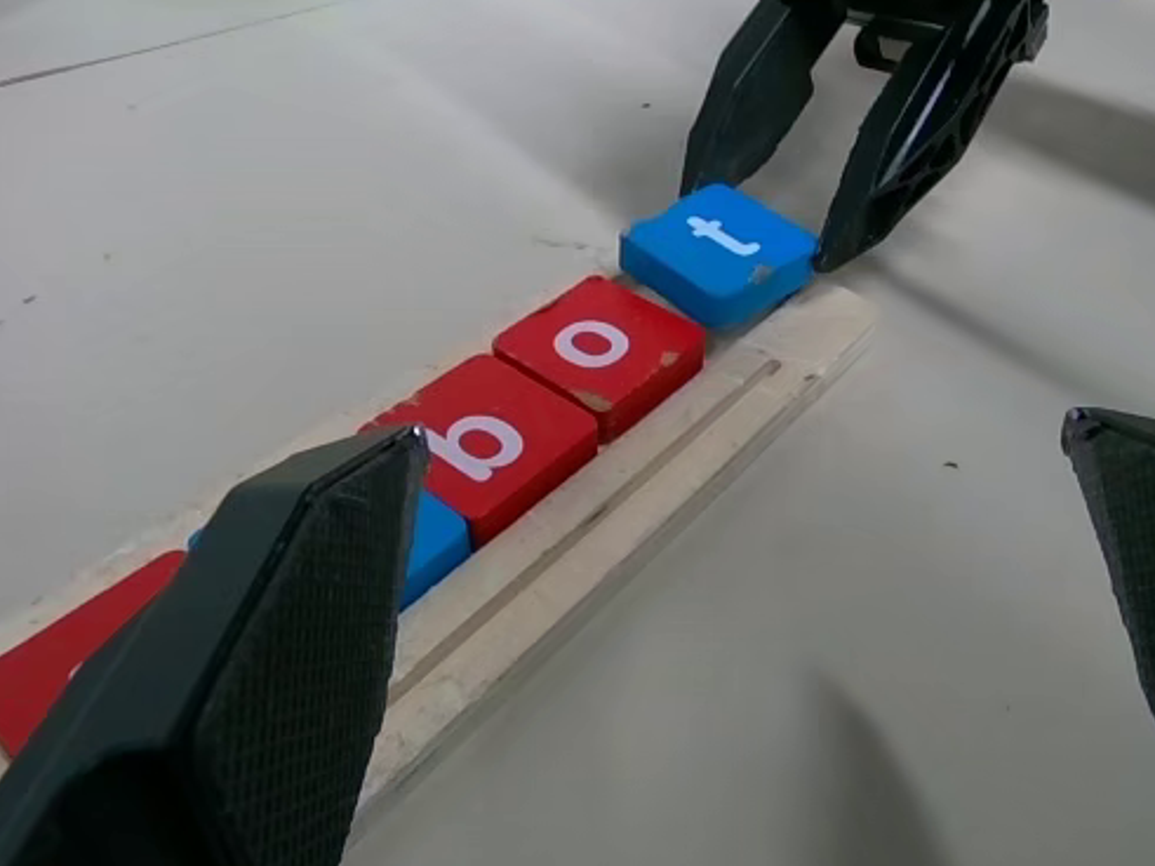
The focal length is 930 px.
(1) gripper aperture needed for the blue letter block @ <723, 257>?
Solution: 3.2 centimeters
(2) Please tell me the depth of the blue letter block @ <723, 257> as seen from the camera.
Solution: 18.7 centimeters
